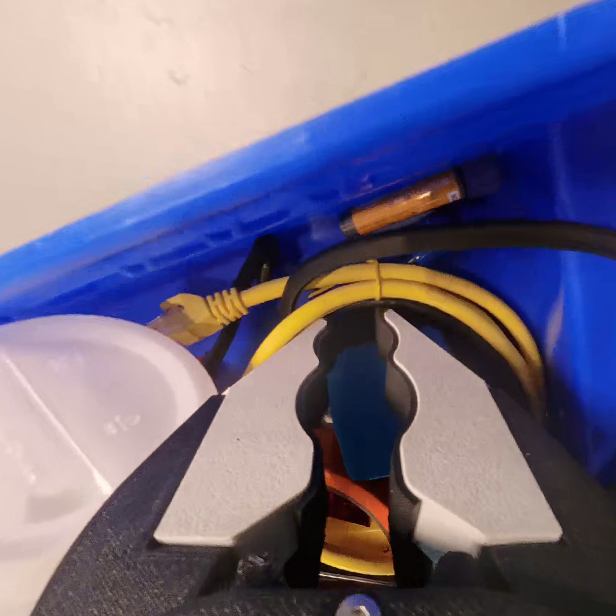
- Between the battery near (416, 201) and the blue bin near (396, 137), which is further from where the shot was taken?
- the battery
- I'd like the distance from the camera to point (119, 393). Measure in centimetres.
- 10.2 centimetres
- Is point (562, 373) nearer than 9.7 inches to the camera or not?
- yes
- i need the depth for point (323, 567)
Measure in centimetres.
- 14.5 centimetres
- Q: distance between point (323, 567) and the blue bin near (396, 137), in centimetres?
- 15.6 centimetres
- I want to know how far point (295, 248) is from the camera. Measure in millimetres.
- 154 millimetres
